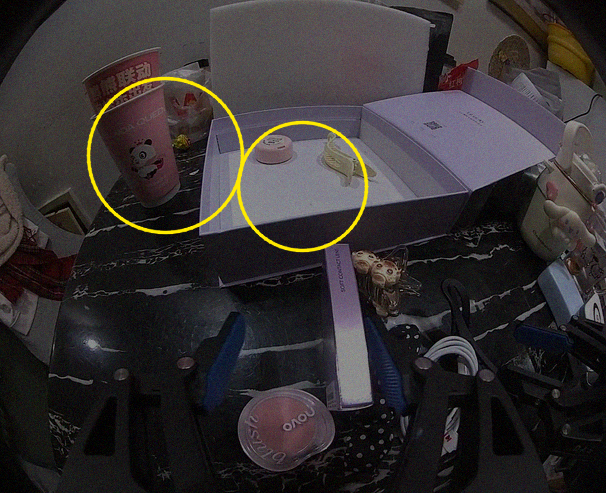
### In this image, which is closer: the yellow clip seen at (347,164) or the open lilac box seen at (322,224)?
The open lilac box.

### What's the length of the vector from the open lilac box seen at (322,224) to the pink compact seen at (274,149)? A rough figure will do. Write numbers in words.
Sixteen centimetres.

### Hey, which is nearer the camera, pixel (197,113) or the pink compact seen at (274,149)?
The pink compact seen at (274,149).

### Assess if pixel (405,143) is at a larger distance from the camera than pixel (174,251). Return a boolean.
True

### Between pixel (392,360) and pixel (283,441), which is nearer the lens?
Pixel (392,360).

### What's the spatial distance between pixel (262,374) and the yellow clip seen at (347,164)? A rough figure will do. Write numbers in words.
Twenty-two centimetres.

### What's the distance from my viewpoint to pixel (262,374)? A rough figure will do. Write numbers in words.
Thirteen centimetres.

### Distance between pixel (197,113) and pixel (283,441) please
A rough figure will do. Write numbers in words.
Forty-three centimetres.

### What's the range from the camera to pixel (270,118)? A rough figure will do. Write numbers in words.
Twenty-eight centimetres.

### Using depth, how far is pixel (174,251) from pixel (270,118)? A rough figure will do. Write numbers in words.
Twenty-one centimetres.

